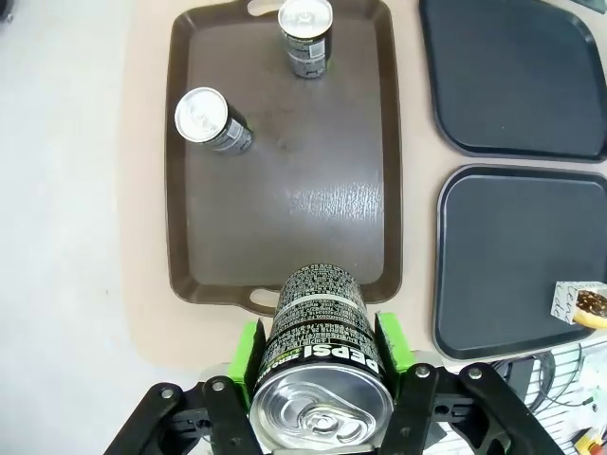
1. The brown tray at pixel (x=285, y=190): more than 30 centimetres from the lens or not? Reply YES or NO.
YES.
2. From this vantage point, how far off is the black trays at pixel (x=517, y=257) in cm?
41.5
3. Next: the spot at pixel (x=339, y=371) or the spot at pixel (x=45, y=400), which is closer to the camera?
spot at pixel (x=339, y=371)
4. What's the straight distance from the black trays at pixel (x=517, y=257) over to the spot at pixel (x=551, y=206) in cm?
9.4
